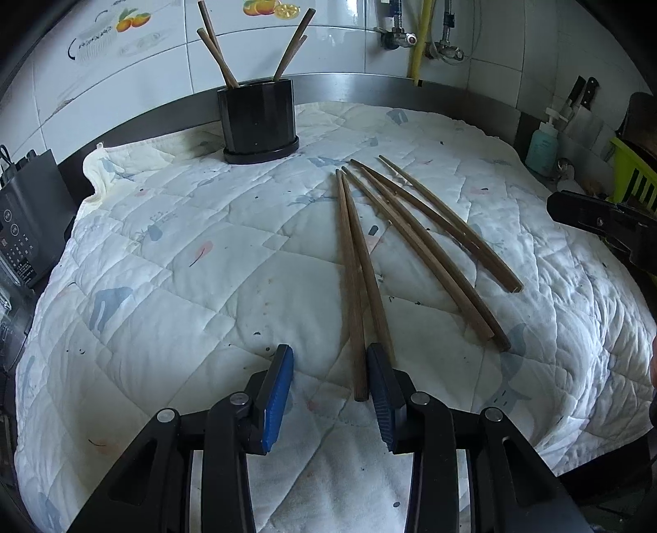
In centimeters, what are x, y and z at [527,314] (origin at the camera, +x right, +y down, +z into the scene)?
(14.0, 2.1, 13.6)

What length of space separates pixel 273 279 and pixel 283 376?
77 mm

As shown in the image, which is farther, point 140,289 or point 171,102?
point 171,102

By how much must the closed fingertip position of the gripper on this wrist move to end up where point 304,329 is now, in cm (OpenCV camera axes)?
(-1.3, -1.0, 0.7)

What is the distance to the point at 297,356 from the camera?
127 mm

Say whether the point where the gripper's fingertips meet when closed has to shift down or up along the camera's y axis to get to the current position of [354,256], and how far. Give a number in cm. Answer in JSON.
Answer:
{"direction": "up", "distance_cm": 5.4}

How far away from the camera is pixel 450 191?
0.244 metres

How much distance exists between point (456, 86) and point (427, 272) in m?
0.621

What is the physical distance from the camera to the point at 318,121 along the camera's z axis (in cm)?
38.7

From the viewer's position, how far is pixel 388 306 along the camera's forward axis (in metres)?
0.146

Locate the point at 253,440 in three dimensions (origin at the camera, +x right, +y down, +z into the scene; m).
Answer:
(-0.023, 0.048, 0.065)

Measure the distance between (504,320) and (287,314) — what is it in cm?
13.8

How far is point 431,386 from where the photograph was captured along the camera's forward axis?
113 millimetres

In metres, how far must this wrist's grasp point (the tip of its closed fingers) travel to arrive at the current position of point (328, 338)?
0.006

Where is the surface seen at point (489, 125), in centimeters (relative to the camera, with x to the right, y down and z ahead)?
(40.7, -40.4, 44.5)

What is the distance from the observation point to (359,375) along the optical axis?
11.8 centimetres

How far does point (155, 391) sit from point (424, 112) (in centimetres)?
63.9

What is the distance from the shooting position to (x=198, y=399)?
0.108m

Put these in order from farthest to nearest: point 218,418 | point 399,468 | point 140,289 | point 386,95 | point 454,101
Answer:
point 454,101
point 386,95
point 140,289
point 399,468
point 218,418

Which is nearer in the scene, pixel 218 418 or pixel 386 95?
pixel 218 418

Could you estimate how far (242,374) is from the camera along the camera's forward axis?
11.9 centimetres

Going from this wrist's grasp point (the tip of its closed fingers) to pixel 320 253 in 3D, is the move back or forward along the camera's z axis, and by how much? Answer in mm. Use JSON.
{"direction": "forward", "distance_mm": 47}

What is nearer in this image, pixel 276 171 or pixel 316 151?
pixel 276 171

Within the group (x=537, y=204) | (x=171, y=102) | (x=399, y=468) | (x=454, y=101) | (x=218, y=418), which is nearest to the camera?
(x=218, y=418)

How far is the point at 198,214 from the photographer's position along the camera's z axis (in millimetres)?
220

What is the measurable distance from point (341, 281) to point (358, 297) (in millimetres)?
17

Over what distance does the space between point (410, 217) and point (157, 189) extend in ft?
1.070
